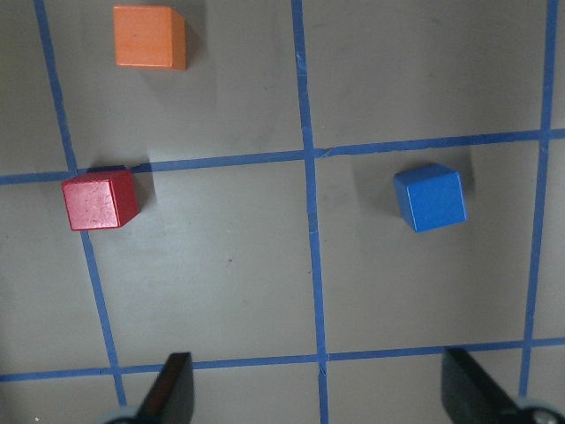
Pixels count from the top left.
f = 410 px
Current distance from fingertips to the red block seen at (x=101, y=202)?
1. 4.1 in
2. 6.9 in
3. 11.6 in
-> 3
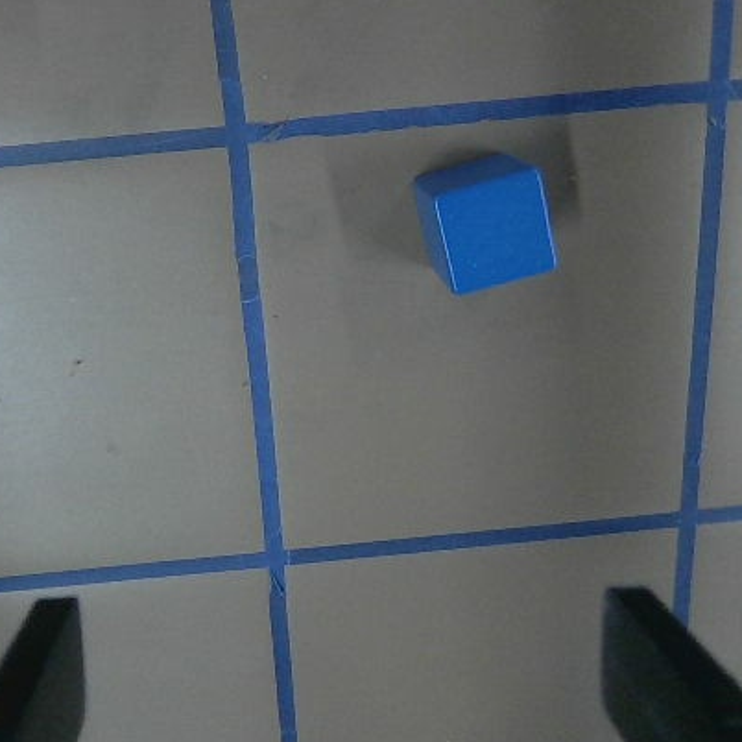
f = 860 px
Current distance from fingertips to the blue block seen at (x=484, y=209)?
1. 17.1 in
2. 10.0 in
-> 2
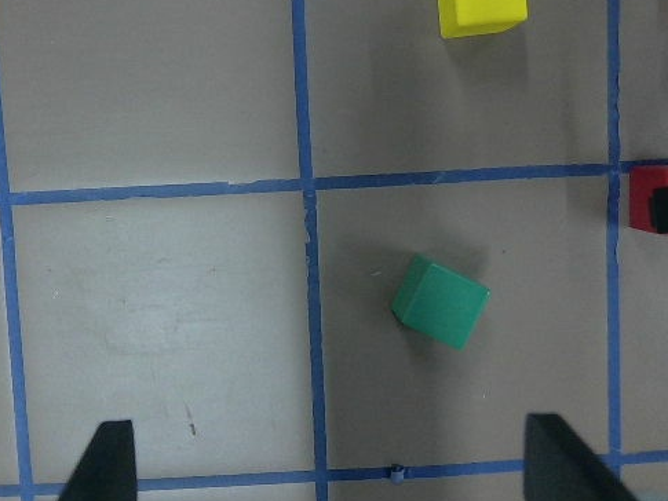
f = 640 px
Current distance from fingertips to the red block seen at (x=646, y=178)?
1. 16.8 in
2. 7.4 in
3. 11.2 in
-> 1
